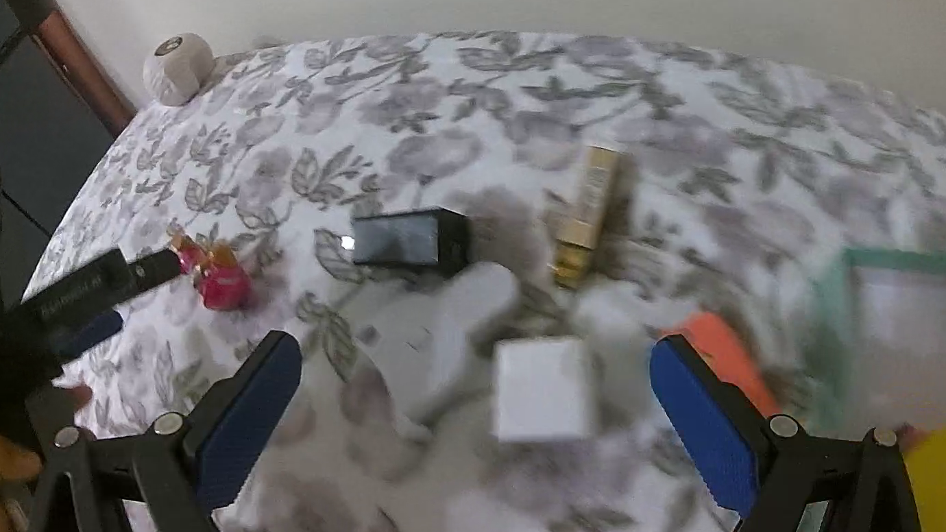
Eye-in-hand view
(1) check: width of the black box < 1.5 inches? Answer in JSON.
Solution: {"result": true}
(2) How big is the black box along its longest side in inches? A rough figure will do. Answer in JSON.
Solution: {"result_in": 2}
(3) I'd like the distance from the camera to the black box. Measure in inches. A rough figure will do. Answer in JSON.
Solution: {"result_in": 8}
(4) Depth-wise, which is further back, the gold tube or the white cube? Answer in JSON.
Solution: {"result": "gold tube"}
